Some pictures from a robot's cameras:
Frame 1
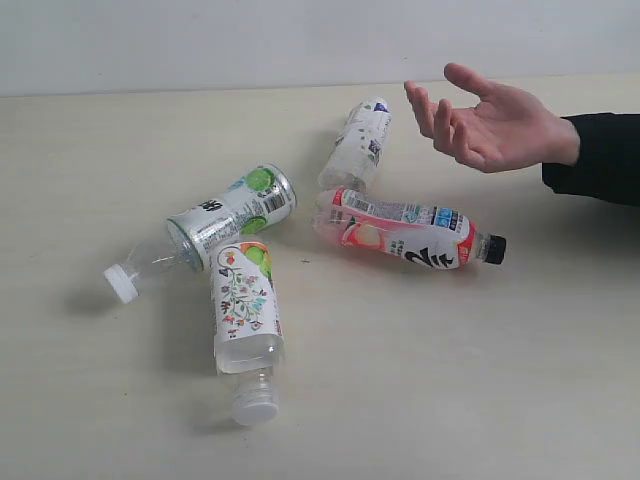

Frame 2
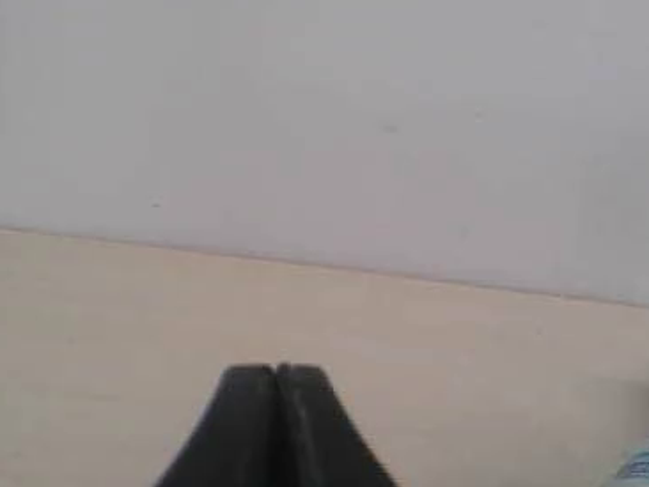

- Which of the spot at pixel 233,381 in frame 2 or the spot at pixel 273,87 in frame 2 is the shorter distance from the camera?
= spot at pixel 233,381 in frame 2
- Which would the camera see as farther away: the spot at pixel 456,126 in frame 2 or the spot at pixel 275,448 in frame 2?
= spot at pixel 456,126 in frame 2
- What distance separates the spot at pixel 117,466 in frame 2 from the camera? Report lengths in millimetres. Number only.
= 455
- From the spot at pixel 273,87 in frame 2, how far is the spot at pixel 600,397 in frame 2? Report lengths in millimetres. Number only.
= 315
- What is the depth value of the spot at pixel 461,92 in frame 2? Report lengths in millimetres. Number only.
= 661
